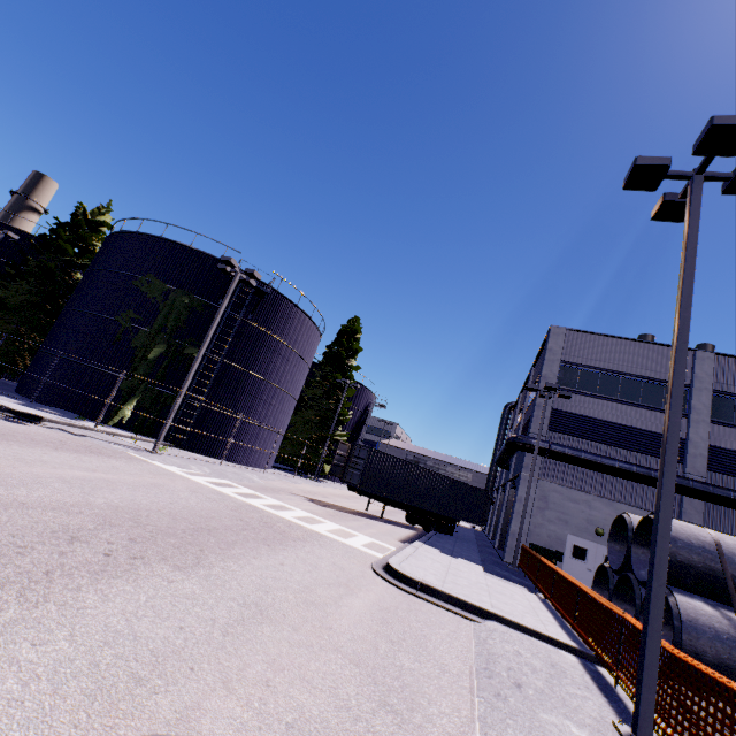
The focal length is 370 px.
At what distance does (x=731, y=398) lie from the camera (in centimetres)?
2103

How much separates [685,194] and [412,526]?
2254 cm

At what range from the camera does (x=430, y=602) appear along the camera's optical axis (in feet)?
28.3

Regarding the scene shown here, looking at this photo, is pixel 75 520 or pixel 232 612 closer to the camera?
pixel 232 612

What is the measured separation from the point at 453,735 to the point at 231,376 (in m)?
23.0

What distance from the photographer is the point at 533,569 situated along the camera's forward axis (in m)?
16.4

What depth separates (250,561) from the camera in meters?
7.33

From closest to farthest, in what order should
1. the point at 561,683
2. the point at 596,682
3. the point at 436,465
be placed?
1. the point at 561,683
2. the point at 596,682
3. the point at 436,465

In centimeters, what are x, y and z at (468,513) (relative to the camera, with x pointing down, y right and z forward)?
(997, 690, 2522)

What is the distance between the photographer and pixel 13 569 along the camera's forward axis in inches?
171

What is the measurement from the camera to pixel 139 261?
23.8 meters

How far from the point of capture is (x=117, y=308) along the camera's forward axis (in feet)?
75.1

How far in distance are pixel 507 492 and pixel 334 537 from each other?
2110cm

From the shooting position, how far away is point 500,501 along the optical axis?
35219 millimetres

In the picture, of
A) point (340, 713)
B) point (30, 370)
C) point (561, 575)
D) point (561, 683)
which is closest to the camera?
point (340, 713)

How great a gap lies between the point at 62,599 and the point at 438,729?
441cm

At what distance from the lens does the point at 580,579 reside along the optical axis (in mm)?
19953

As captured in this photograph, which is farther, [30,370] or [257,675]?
[30,370]

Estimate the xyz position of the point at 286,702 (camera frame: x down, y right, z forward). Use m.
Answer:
(3.34, -0.81, 3.67)

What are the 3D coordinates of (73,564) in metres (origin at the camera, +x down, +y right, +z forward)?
(2.63, -3.96, 4.94)

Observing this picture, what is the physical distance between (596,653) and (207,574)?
26.7 ft

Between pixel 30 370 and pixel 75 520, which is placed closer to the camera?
pixel 75 520

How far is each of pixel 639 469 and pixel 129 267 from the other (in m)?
32.5
